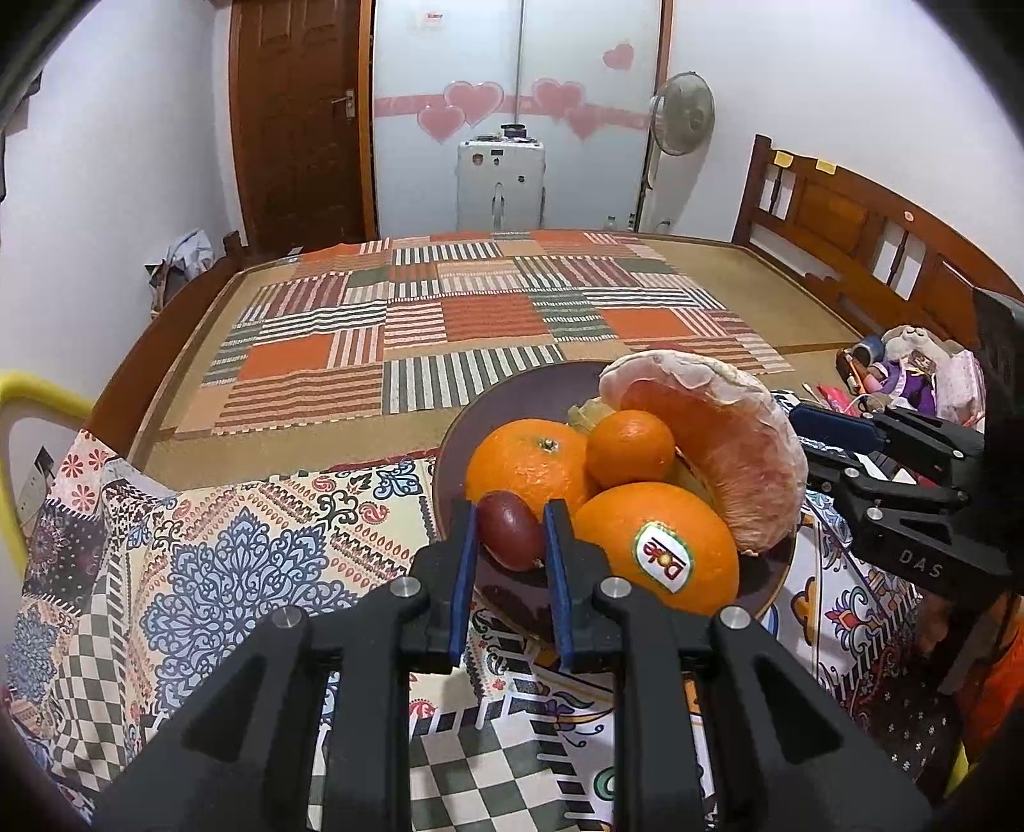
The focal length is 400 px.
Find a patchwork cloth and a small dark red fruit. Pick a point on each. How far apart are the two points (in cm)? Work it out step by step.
Patchwork cloth: at (503, 738), depth ≈ 11.8 cm
Small dark red fruit: at (510, 530), depth ≈ 11.6 cm
Offset in the image plane ≈ 9.5 cm
Depth offset = 11.8 - 11.6 = 0.2 cm
Straight-line distance = √(offset in the image plane² + depth offset²) = √(9.5² + 0.2²) = 9.5 cm
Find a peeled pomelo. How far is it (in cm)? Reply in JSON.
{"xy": [734, 434], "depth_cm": 13.6}
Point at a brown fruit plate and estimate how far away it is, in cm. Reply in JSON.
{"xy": [545, 391], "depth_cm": 25.2}
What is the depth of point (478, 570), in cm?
15.8
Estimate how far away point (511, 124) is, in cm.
156.1
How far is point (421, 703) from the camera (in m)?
0.13
